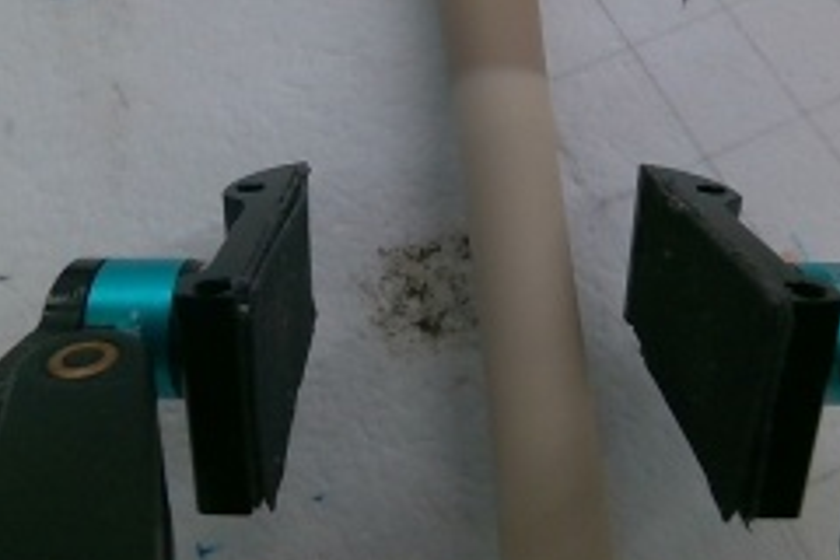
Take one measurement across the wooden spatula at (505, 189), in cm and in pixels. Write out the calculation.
Actual span ≈ 1.5 cm
Edges: (469, 194), (560, 182)
Span in pixels = √((560 - 469)² + (194 - 182)²) = 92 px
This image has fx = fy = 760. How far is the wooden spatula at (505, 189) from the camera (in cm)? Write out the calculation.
Distance from the camera = focal length × actual span / span in pixels = 760 × 1.5 / 92 = 12.4 cm
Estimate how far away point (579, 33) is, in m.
0.14
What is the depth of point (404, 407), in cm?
11.0
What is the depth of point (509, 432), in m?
0.10
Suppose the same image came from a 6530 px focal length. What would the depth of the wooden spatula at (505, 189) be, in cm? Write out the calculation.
Distance from the camera = focal length × actual span / span in pixels = 6530 × 1.5 / 92 = 106.5 cm
